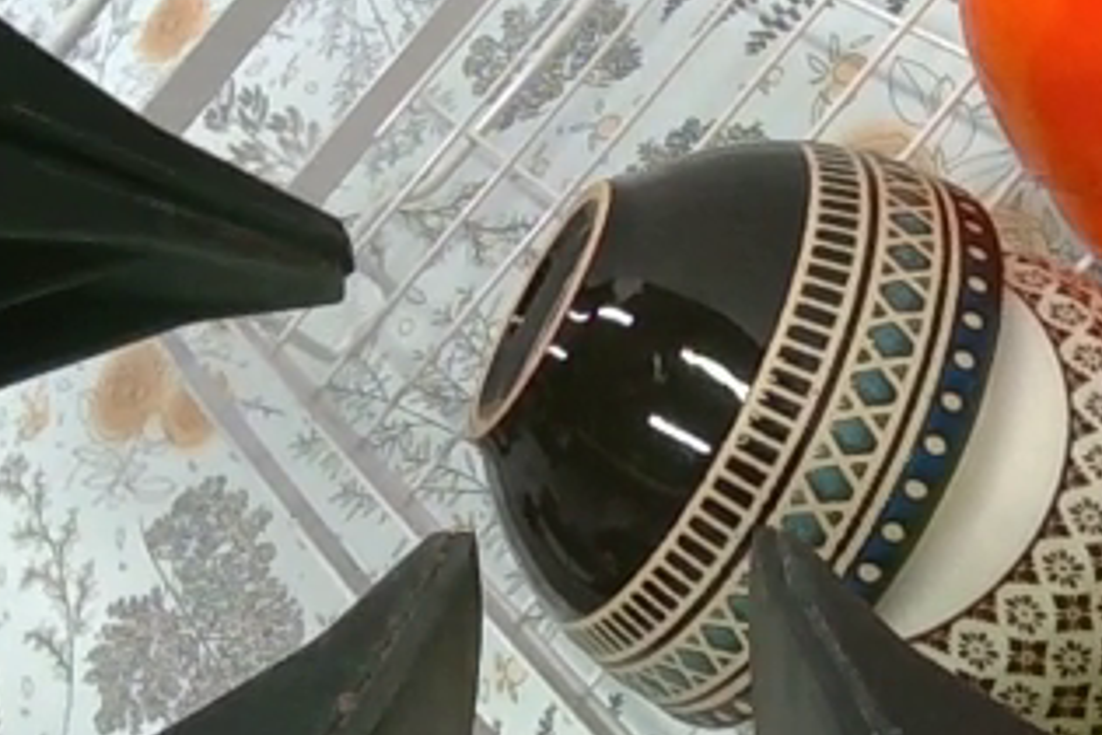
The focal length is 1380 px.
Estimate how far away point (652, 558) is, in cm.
21.8
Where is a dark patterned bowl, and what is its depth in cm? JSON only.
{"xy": [750, 334], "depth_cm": 21.2}
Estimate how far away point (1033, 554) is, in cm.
21.4
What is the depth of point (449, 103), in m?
0.48
